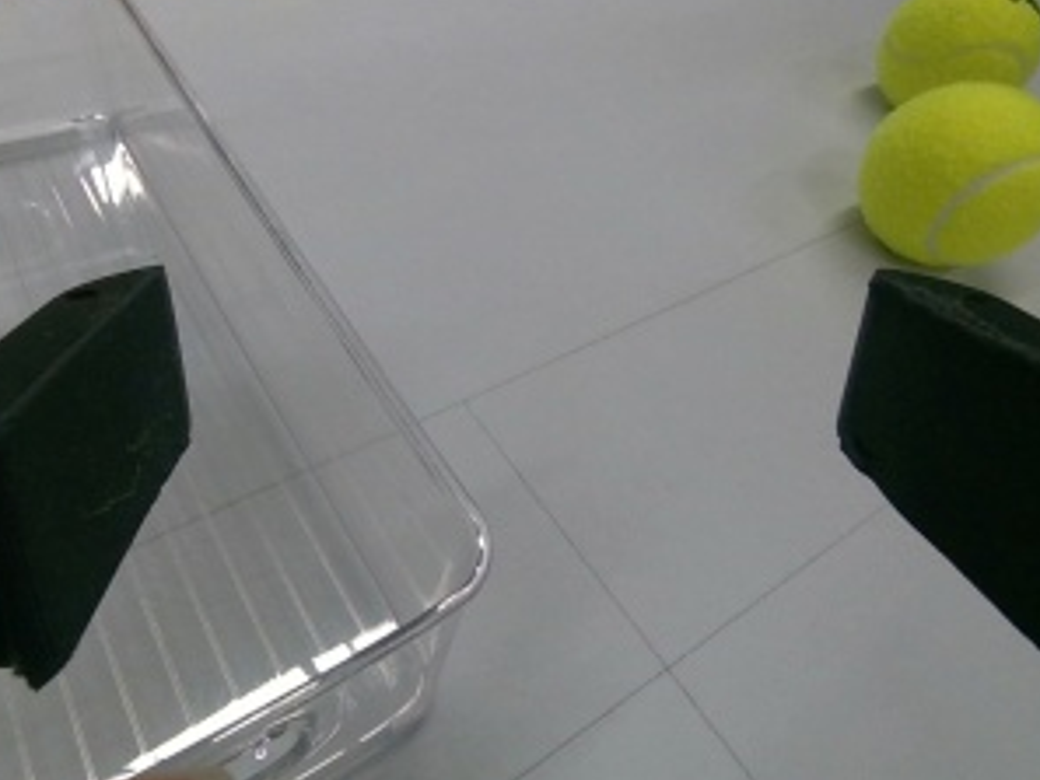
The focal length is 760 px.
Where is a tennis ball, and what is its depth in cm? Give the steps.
Location: (964, 176)
Edges: (964, 85), (964, 264)
Apparent size = 264 − 85 = 179 px
Physical size ≈ 6.2 cm
Distance from the camera = focal length × physical size ÷ apparent size = 760 × 6.2 ÷ 179 = 26.3 cm
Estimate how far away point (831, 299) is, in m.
0.280
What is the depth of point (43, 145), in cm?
28.1
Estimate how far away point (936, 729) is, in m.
0.184
